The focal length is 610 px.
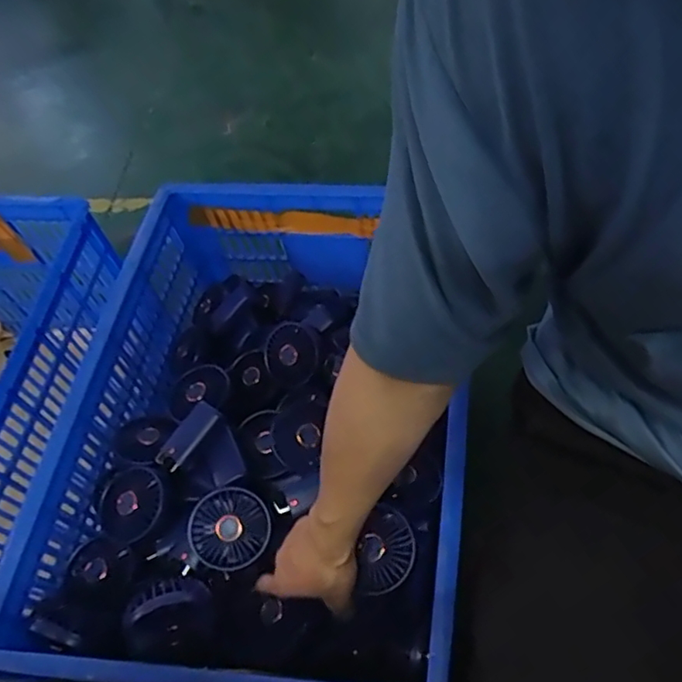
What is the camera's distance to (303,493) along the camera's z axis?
721 mm

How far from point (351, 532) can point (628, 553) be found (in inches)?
9.46

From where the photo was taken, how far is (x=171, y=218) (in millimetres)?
987

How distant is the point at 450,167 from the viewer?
264mm

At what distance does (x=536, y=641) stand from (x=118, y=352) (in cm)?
67.5

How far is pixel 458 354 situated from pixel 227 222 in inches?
27.95

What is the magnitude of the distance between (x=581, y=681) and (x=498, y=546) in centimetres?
26.3

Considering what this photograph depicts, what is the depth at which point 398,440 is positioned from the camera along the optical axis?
44.4cm

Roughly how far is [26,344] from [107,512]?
0.895ft

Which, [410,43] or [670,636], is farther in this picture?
[670,636]

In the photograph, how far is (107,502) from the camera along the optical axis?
2.452ft

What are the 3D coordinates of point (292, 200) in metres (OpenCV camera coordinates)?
(-0.070, -0.213, 0.959)

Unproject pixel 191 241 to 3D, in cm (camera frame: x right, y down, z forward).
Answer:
(-24.1, -16.1, 104.3)

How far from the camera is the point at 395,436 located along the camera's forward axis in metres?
0.43

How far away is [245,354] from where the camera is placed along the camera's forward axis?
3.055ft

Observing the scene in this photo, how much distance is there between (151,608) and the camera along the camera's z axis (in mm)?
607

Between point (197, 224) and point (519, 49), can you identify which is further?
point (197, 224)

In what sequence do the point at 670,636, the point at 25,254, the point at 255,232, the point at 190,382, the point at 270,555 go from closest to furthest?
the point at 670,636 < the point at 270,555 < the point at 190,382 < the point at 255,232 < the point at 25,254

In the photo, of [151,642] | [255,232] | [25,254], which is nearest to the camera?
[151,642]

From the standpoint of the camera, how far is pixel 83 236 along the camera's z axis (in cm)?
100.3

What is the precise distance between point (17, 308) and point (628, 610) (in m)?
1.30

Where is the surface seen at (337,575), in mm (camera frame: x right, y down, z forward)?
(-1, 222, 568)

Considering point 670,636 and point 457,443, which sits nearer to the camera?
point 670,636
